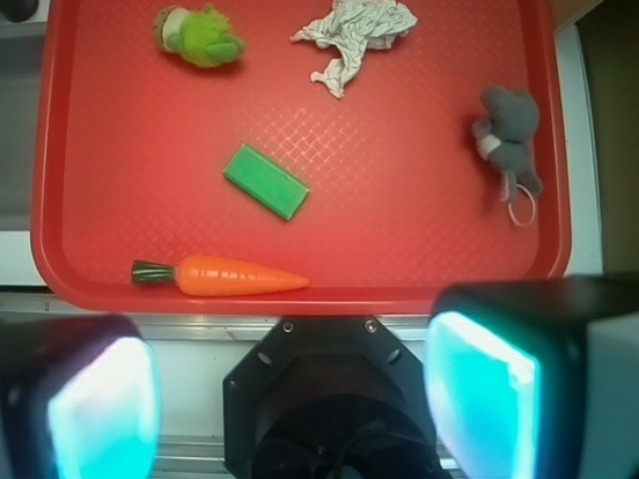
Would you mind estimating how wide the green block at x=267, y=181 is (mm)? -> 29 mm
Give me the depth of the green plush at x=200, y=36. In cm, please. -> 27.1 cm
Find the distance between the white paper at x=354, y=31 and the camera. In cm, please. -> 28.2 cm
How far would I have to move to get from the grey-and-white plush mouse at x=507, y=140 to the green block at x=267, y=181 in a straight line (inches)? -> 6.9 in
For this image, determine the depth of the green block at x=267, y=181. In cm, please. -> 28.4 cm
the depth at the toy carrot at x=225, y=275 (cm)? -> 27.6 cm
